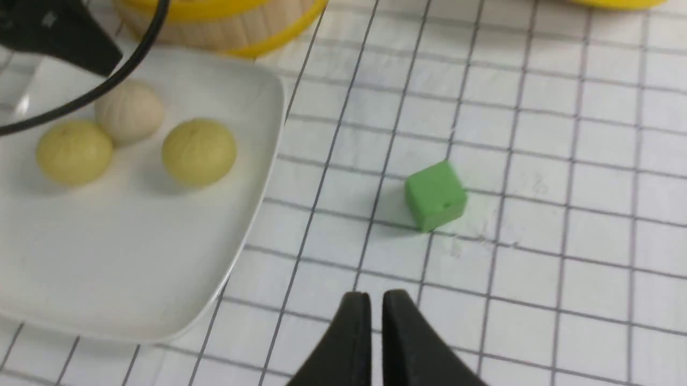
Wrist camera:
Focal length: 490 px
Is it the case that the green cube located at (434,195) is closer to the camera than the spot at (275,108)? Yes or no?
Yes.
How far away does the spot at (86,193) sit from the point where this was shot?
The camera is 39.9 centimetres from the spot at (86,193).
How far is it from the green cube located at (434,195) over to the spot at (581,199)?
About 11.5 centimetres, straight-line.
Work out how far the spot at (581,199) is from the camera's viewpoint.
Roughly 35.9 centimetres from the viewpoint.
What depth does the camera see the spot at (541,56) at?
40.6 centimetres or so.
